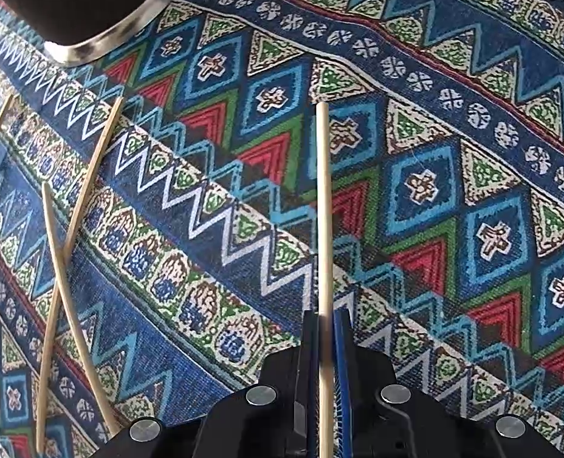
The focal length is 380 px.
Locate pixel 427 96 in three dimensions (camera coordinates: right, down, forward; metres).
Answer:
(0.061, -0.056, 0.143)

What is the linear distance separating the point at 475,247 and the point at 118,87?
0.624 ft

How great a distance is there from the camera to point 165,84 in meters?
0.172

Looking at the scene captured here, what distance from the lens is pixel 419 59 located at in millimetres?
147

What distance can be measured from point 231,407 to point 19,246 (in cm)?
17.2

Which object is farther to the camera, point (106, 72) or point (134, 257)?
point (106, 72)

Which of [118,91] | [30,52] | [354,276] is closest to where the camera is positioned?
[354,276]

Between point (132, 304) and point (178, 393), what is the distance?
42 mm

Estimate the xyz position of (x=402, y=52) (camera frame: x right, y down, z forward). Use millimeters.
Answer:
(53, -80, 149)

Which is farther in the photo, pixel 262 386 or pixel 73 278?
pixel 73 278

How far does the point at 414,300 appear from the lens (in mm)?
128

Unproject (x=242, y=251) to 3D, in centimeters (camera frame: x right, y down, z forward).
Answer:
(-1.5, 0.9, 14.5)

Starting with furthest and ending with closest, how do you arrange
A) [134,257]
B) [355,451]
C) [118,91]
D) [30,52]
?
1. [30,52]
2. [118,91]
3. [134,257]
4. [355,451]

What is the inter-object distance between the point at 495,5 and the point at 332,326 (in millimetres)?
177

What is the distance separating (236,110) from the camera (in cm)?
16.0

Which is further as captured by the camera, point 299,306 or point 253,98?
point 253,98

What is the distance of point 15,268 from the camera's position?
0.173m

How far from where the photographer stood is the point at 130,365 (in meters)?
0.147

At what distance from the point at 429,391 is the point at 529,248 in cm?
6.7

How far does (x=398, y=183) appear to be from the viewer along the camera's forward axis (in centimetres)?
13.8

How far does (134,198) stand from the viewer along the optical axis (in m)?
0.161

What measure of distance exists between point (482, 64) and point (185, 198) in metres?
0.145

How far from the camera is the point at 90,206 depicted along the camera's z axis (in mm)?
168
